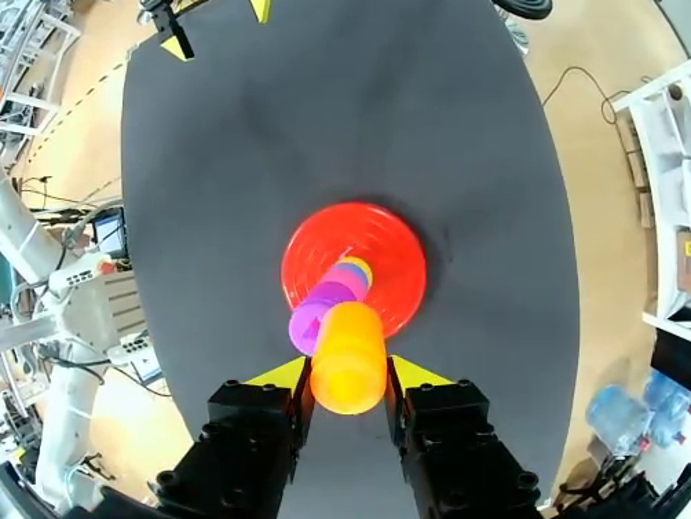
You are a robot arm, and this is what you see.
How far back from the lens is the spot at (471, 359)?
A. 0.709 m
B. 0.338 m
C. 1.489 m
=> B
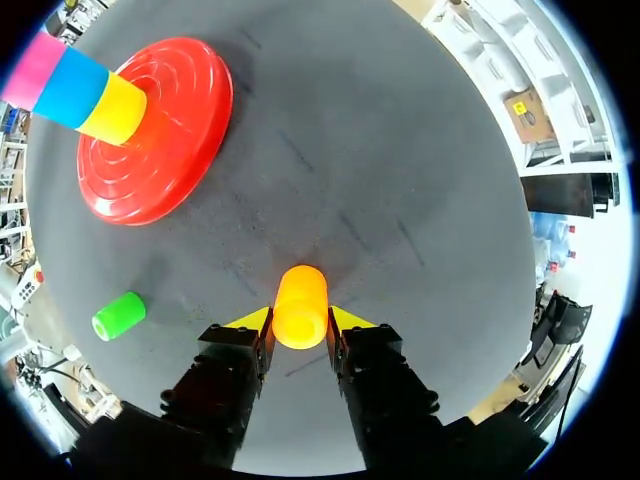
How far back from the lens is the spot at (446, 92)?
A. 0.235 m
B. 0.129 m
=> B
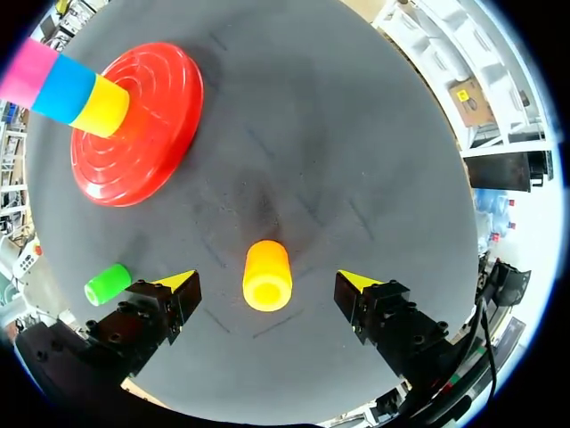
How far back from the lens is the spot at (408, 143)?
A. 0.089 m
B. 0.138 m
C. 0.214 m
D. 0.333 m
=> B
